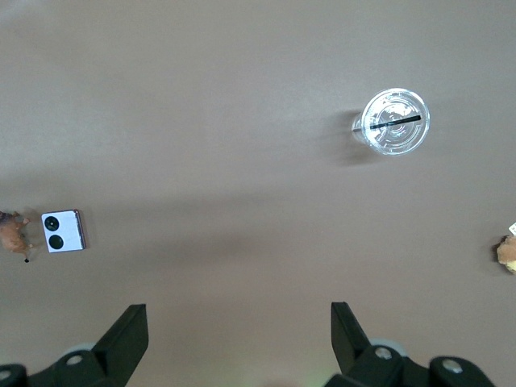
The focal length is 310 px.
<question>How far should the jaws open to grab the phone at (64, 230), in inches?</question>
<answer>3.1 inches</answer>
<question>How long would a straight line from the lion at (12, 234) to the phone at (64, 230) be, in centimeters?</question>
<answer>9.6 centimeters</answer>
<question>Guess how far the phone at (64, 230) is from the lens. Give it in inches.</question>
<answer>25.1 inches</answer>
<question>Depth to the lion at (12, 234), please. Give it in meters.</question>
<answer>0.622 meters</answer>
